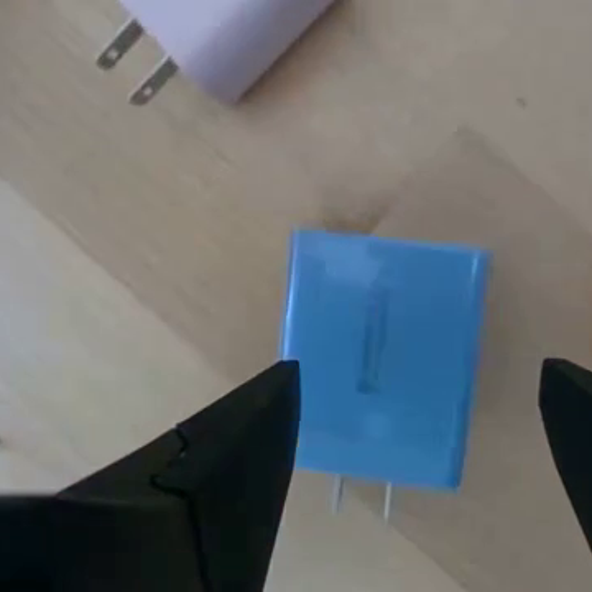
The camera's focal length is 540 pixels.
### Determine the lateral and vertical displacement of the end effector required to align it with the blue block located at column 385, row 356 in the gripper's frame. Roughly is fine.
Shift 9mm left and 7mm up.

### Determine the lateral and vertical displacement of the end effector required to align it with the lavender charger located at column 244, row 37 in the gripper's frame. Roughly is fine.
Shift 40mm left and 68mm up.

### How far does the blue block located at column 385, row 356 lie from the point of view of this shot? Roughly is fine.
I'd estimate 107mm.

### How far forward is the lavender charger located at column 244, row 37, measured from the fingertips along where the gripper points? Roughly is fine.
36mm or so.

